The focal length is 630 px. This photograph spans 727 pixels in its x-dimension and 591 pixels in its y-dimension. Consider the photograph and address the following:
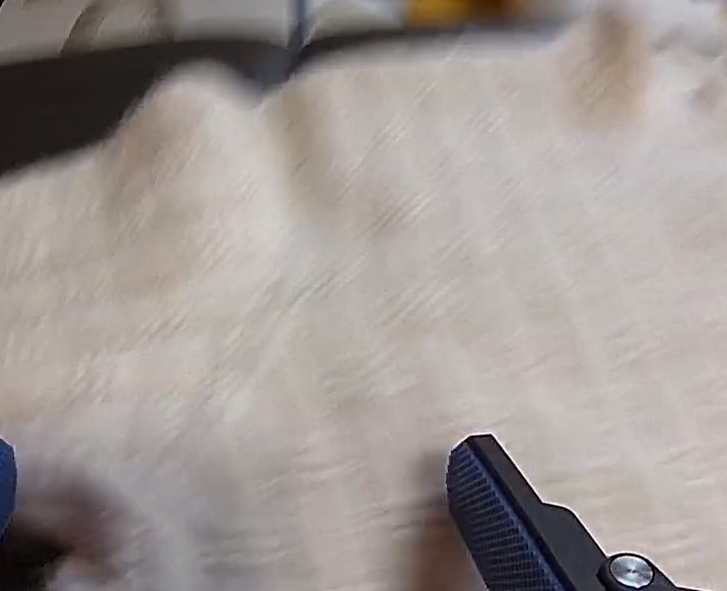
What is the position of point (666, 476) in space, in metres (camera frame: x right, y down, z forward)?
(0.074, 0.042, 0.132)

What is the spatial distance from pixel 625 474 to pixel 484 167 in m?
0.109

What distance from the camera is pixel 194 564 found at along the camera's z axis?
0.381 ft

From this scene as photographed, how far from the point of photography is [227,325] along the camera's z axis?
0.154m

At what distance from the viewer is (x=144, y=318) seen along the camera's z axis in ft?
0.500

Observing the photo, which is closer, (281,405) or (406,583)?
(406,583)

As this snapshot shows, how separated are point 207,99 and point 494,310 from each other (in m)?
0.114

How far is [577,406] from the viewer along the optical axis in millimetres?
144

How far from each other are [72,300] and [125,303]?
16 millimetres

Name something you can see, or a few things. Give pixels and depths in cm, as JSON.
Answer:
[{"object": "cream knit sweater", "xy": [332, 324], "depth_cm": 16.0}]

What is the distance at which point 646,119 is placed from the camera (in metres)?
0.224

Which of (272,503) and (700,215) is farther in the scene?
(700,215)

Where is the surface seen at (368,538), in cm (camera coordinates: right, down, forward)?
(0.3, 5.0, 12.2)

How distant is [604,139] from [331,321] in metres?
0.128

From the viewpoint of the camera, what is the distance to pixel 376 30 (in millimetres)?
303

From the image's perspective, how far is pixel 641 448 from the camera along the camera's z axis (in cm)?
13.7

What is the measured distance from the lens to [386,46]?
28.9 cm

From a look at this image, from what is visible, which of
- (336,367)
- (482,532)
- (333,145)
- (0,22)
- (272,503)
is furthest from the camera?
(0,22)
